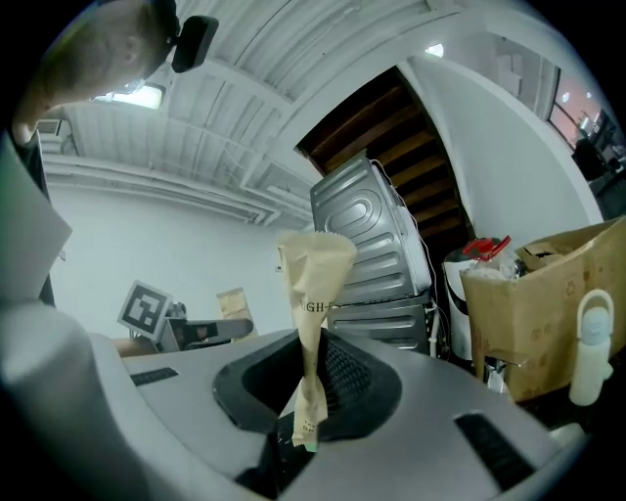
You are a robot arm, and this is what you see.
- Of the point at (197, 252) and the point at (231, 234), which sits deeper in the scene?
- the point at (231, 234)
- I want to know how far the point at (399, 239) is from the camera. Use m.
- 0.58 m
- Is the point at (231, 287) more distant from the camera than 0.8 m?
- yes
